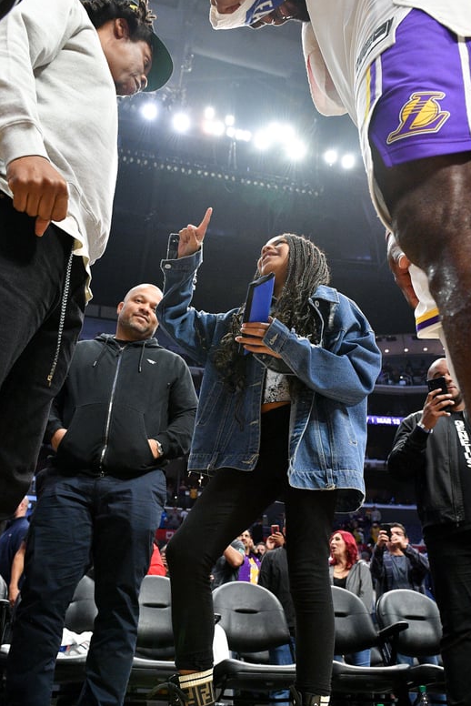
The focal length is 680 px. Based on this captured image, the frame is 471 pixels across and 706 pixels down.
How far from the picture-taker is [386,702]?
4108 millimetres

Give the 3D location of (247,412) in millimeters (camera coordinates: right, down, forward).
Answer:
(37, 183, 2074)

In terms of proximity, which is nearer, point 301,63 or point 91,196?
point 91,196

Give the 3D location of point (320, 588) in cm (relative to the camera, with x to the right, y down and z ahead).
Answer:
(23, 63, 180)

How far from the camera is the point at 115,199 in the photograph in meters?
16.9

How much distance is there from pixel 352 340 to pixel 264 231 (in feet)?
53.6

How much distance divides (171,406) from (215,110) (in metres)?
13.2

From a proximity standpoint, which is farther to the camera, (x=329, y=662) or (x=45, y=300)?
(x=329, y=662)

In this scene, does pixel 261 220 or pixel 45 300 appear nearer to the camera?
pixel 45 300

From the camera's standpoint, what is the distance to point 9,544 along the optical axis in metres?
4.98

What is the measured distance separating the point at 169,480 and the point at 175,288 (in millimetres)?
19389

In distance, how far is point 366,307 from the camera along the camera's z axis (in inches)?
846

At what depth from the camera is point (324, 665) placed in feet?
5.71

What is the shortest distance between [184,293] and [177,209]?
15.5 meters

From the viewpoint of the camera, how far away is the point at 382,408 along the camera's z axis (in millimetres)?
23960

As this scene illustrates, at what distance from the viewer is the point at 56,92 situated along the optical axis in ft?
5.08

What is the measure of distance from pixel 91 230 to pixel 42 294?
0.86 feet

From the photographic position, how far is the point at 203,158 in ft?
51.3

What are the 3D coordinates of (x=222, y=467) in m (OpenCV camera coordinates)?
(-0.04, 0.33, 1.95)

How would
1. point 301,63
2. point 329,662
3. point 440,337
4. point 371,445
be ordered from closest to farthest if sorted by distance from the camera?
point 440,337
point 329,662
point 301,63
point 371,445

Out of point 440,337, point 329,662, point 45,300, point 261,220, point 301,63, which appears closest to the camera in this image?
point 440,337

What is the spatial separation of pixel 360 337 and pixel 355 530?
51.2ft

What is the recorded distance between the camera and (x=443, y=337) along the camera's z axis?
898 mm
